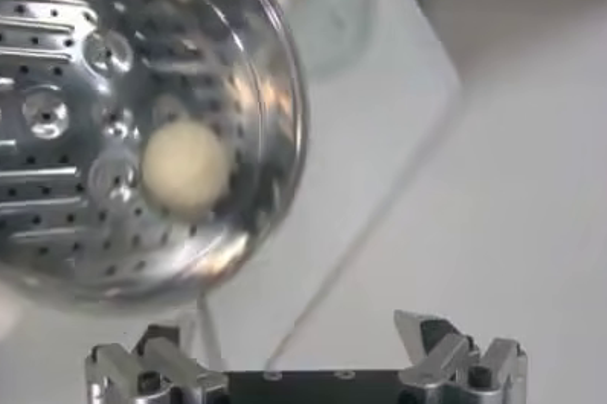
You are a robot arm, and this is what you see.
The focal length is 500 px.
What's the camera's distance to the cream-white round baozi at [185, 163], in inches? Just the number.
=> 15.9
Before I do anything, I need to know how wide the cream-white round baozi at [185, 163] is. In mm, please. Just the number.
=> 74
